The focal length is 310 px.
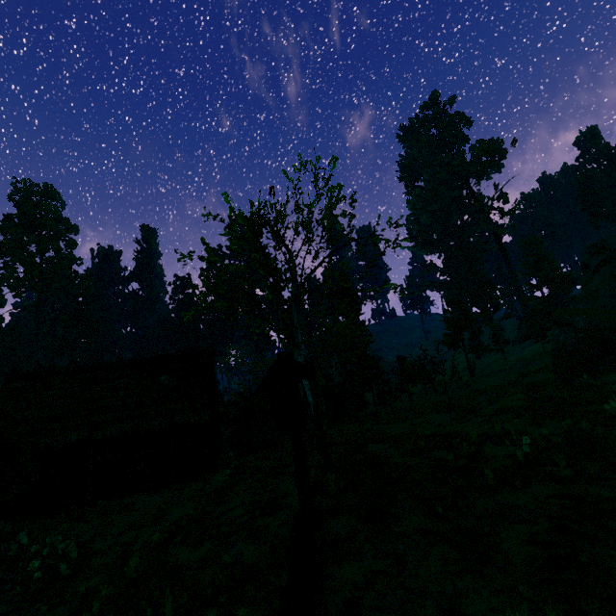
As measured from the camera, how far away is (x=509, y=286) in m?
79.8

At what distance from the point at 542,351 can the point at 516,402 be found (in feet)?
78.5

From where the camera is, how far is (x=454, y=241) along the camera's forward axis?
2783 inches

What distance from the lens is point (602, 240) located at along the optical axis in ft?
113

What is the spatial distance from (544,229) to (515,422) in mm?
87107

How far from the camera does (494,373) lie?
37.6 metres

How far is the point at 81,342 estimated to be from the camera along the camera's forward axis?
212ft

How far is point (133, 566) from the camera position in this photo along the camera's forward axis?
8008 millimetres

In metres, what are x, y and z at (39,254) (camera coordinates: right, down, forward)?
(-52.16, -10.40, 59.94)

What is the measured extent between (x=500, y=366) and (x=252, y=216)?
39362 mm

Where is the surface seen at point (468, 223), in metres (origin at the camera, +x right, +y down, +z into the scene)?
(40.52, -21.29, 77.88)

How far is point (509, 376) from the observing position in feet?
107

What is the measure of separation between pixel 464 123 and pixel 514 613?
8783 centimetres

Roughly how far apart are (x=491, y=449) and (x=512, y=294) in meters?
83.6

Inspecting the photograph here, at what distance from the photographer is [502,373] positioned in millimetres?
36000

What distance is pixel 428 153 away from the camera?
73188mm

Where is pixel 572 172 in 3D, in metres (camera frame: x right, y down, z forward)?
(67.66, -34.63, 78.88)
